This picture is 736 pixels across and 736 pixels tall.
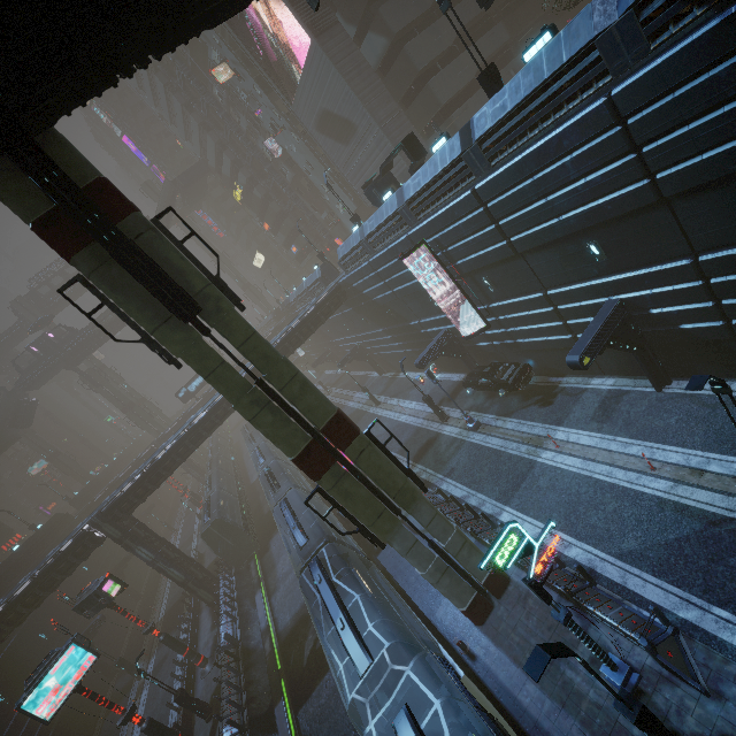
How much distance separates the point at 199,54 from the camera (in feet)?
154

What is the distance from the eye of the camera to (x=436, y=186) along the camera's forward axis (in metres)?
18.0

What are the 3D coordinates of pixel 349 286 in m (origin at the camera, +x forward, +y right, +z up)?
(33.34, -1.72, 7.35)

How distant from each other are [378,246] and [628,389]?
1697 centimetres

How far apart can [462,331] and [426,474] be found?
376 inches

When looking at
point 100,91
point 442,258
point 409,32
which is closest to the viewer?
point 100,91

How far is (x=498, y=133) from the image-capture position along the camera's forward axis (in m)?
14.0

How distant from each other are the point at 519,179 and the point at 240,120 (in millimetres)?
48610

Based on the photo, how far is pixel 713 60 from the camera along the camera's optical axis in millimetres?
8703

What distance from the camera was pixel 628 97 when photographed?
1025cm

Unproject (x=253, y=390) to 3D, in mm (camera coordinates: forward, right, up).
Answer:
(10953, -3406, -667)

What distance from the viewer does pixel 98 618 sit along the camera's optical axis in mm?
33031

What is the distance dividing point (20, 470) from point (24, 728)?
245ft

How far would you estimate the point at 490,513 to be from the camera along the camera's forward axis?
707 inches

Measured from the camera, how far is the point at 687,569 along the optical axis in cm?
1125

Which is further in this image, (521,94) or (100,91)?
(521,94)

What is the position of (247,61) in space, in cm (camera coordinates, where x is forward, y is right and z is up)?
(4094, -1337, 3409)

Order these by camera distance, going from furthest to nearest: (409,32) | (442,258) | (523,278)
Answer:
(409,32) → (442,258) → (523,278)

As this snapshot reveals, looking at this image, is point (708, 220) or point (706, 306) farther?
point (706, 306)

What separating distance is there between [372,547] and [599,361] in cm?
1646

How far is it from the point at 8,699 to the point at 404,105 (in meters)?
55.7

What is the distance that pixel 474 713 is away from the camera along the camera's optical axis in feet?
30.4
